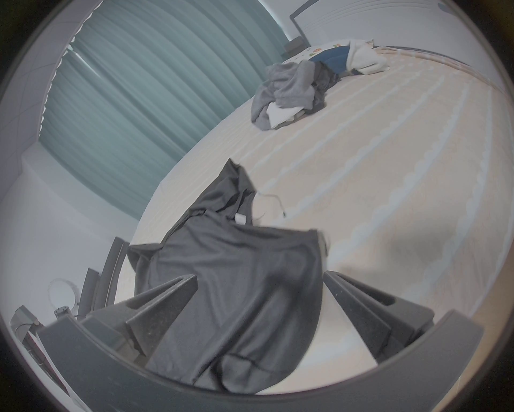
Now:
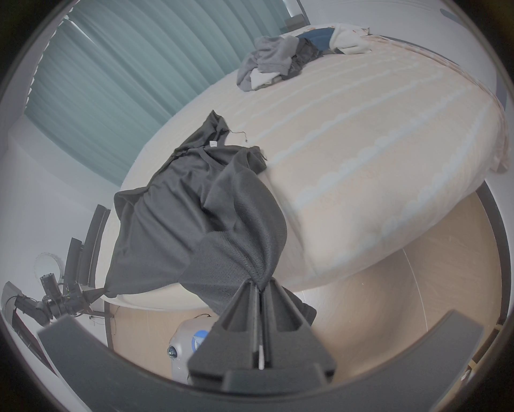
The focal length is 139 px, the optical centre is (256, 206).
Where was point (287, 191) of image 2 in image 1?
hidden
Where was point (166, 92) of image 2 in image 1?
[178, 128]
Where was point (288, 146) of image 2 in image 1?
[350, 234]
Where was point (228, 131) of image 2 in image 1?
[254, 192]
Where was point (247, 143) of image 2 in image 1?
[287, 220]
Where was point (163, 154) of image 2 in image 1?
[177, 203]
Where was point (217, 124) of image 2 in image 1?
[238, 179]
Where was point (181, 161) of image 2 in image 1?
[198, 222]
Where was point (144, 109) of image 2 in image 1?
[158, 145]
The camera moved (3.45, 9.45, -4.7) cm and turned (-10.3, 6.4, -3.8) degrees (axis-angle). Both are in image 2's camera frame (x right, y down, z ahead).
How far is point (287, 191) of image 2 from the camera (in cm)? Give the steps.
Match in image 1: hidden, so can't triangulate
Depth by eye ≈ 15.5 cm
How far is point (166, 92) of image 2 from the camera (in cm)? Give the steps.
Match in image 1: (178, 128)
Lens distortion: too large to triangulate
Depth by eye ≈ 105.6 cm
